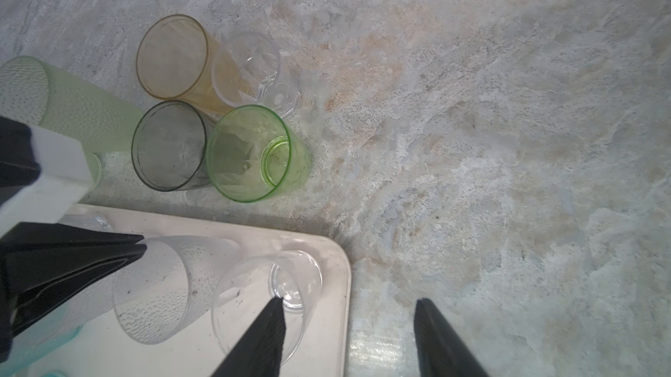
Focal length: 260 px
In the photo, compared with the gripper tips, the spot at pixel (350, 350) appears lower.
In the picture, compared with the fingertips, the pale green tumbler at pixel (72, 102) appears higher.
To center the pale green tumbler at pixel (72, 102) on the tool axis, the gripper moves 0.257 m left and 0.028 m up.
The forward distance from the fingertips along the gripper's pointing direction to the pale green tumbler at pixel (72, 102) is 0.183 m.
